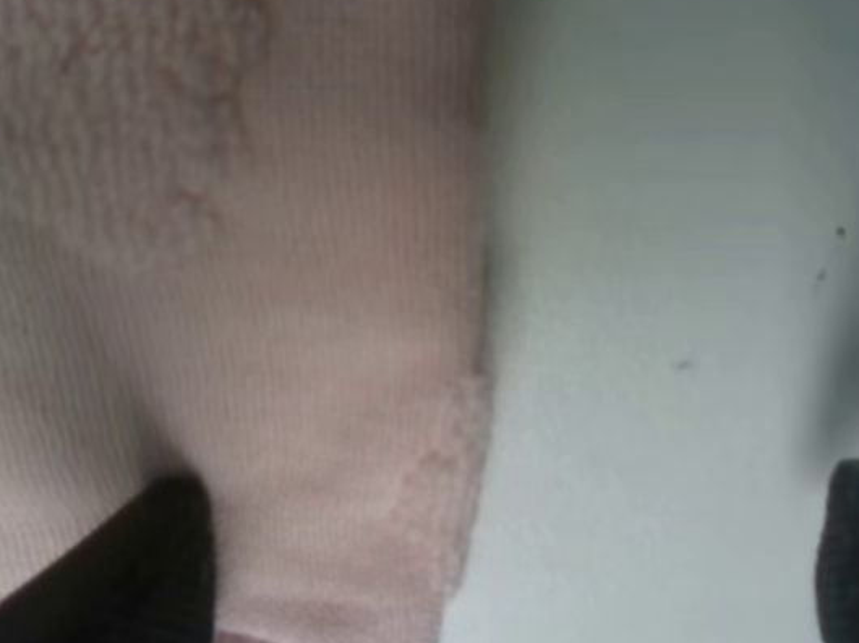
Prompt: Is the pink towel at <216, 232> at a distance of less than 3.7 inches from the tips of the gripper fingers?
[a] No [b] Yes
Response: b

